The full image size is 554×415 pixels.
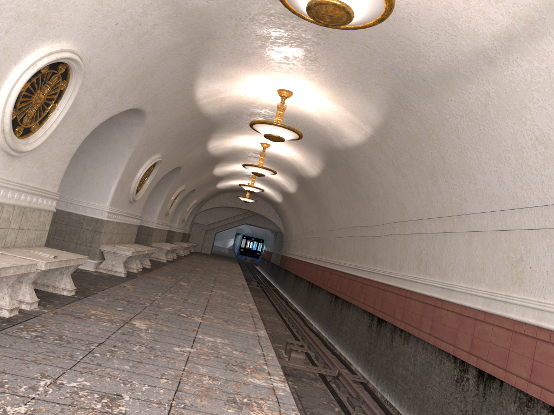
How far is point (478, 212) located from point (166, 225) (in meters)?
12.9

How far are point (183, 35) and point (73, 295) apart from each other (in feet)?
11.7

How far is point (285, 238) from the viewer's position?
2749 centimetres

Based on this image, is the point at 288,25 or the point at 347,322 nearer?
the point at 288,25

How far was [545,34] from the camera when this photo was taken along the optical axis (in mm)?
4053

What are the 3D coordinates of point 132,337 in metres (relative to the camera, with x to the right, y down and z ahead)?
(-1.39, 1.26, 4.63)

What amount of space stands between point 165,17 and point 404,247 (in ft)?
18.9

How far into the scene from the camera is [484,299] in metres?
5.93

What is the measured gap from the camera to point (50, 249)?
6.06 meters

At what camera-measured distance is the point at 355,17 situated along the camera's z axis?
3959mm

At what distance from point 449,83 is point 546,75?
1403mm

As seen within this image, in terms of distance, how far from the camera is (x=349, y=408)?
756 cm

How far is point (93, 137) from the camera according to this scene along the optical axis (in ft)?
28.7

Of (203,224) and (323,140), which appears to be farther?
(203,224)

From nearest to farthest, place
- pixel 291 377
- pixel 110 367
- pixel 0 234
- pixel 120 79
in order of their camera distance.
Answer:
pixel 110 367, pixel 0 234, pixel 120 79, pixel 291 377

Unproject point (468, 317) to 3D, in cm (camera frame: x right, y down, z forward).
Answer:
(249, 143, 623)

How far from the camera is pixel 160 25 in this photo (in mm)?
5561

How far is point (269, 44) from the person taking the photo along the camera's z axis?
6834 millimetres

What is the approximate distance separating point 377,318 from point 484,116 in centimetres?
557

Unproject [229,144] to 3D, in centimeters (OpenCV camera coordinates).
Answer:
(-135, -182, 1371)

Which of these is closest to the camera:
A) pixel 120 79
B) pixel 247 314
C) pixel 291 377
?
pixel 120 79

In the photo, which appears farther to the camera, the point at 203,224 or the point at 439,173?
the point at 203,224

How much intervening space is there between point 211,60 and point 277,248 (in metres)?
25.0
